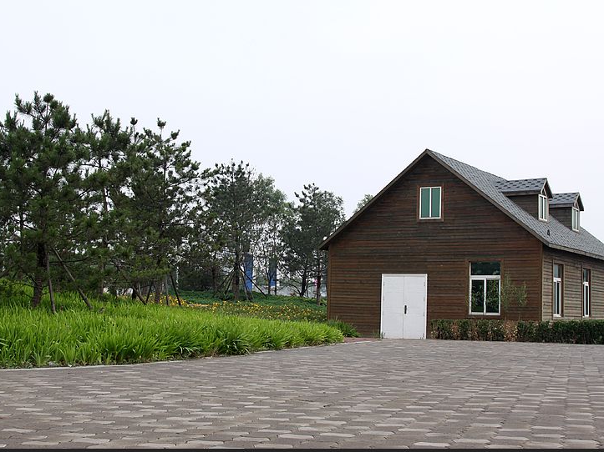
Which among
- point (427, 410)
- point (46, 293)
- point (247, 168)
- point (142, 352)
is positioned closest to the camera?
point (427, 410)

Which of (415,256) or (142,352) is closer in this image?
(142,352)

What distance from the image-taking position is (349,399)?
8.99 m

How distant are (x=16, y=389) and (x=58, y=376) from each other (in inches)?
59.9

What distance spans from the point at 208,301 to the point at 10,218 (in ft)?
89.7

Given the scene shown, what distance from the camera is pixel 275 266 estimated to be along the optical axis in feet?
191

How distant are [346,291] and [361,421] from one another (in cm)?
2309

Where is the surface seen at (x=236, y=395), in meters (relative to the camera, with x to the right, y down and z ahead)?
(-0.75, 1.94, 9.02)

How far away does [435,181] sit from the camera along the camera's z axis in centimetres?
2867

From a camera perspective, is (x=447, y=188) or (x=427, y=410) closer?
(x=427, y=410)

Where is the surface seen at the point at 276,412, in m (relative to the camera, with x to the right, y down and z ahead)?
(-0.25, 1.83, 7.74)

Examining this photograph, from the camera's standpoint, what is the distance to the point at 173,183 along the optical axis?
32.2m

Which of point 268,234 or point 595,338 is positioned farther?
point 268,234

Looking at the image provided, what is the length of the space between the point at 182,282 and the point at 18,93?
32589 millimetres

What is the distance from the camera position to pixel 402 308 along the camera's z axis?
2903 cm

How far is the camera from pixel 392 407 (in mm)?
8263

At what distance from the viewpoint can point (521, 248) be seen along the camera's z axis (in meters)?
27.1

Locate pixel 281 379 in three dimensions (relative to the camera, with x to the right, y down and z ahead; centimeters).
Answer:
(-29, 216, 1114)

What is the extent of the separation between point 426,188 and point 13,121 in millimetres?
15256

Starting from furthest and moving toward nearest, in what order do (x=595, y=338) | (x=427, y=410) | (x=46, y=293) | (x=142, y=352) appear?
1. (x=595, y=338)
2. (x=46, y=293)
3. (x=142, y=352)
4. (x=427, y=410)

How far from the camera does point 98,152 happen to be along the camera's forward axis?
19.2m

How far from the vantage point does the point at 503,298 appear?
87.9 ft

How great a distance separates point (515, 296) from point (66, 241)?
15.3 m
